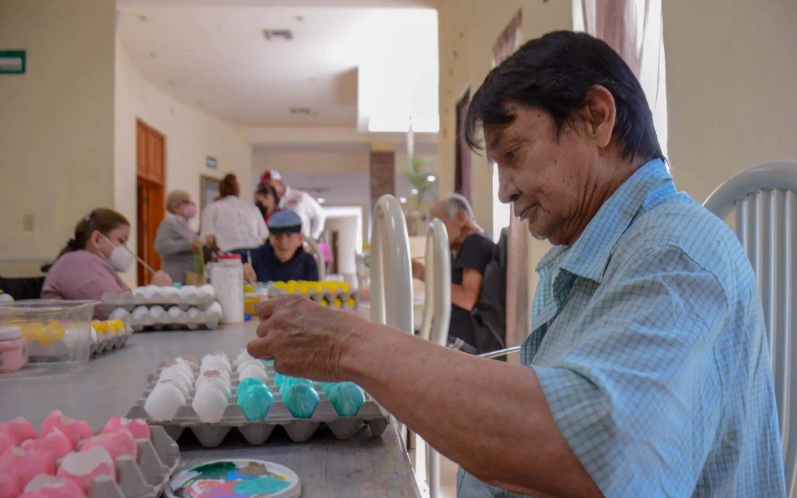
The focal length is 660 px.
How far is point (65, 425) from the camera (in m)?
0.752
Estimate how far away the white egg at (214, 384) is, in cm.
95.5
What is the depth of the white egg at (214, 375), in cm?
103.2
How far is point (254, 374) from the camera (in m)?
1.086
